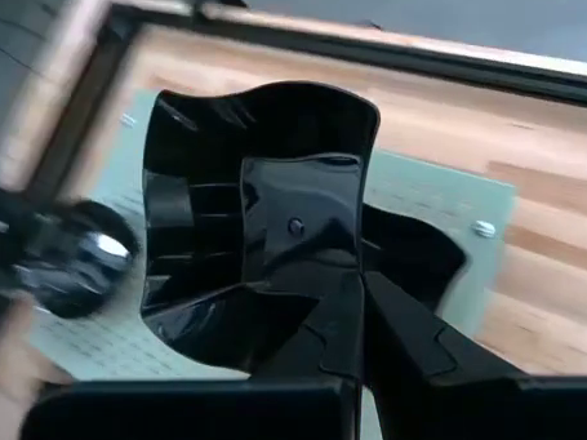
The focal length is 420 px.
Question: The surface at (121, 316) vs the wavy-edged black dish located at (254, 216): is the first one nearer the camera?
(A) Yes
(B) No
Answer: B

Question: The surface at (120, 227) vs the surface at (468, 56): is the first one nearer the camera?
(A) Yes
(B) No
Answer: A

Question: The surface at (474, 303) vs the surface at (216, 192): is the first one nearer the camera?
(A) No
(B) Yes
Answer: A

